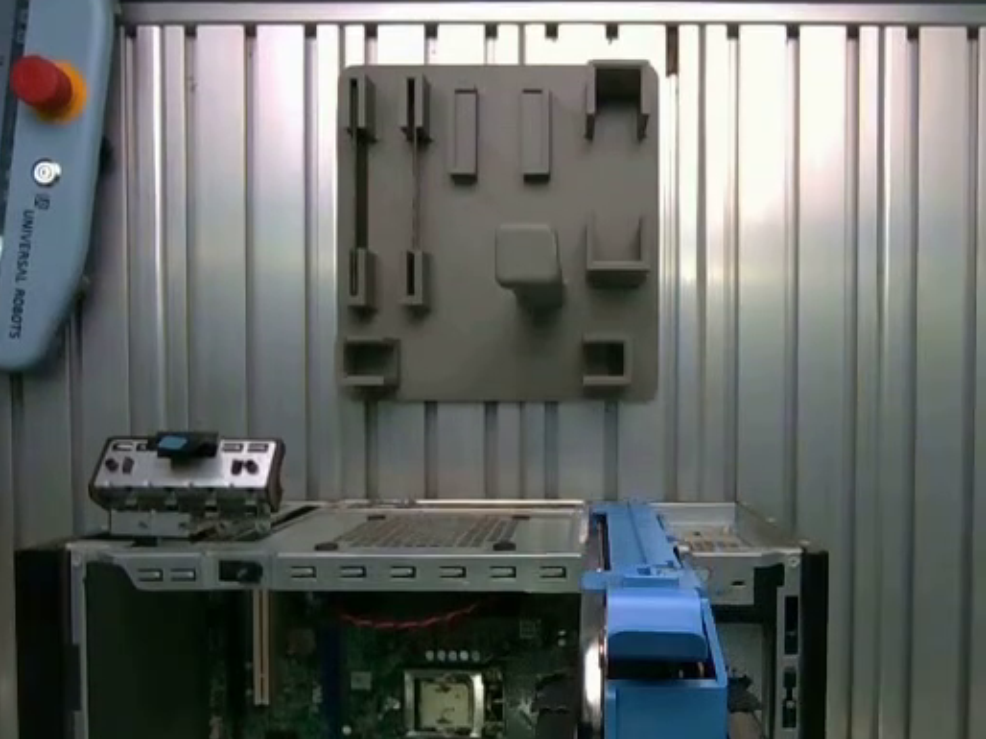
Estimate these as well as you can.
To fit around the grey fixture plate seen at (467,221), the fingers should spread 0.205 m.
